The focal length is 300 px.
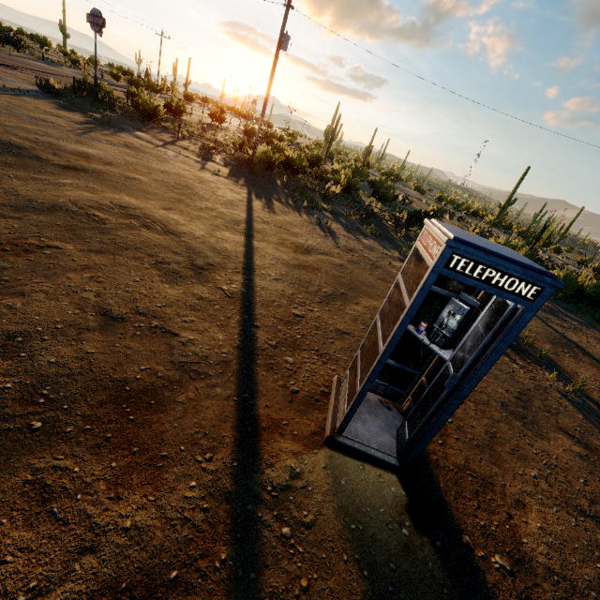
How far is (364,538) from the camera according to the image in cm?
290

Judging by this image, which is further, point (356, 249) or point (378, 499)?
point (356, 249)

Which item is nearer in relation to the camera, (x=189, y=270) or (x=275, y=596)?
(x=275, y=596)

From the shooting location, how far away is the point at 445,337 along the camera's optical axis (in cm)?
357

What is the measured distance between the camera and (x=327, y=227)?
12.5m

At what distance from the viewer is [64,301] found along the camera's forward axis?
13.7 ft

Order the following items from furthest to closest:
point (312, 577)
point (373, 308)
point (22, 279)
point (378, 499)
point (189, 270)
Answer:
point (373, 308) > point (189, 270) > point (22, 279) > point (378, 499) > point (312, 577)

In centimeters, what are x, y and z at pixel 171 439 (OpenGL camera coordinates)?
(-133, -144, -309)

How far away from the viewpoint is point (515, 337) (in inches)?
108

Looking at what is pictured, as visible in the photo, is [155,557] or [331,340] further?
[331,340]

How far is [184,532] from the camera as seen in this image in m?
2.47

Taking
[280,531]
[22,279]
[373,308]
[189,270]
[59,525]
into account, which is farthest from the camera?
[373,308]

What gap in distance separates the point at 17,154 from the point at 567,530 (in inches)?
528

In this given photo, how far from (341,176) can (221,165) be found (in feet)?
32.8

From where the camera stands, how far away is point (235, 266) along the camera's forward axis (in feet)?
22.4

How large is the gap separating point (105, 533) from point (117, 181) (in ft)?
30.5

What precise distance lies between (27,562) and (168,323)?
9.41 feet

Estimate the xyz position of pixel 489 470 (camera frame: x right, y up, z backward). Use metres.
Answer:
(2.65, -2.37, -4.18)

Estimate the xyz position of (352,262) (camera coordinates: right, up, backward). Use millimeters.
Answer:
(1763, 1286, -10164)

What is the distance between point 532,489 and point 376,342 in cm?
318

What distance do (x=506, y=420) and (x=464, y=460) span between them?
1.81 m

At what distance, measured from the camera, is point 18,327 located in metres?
3.57

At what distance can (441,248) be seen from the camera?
2.61 meters
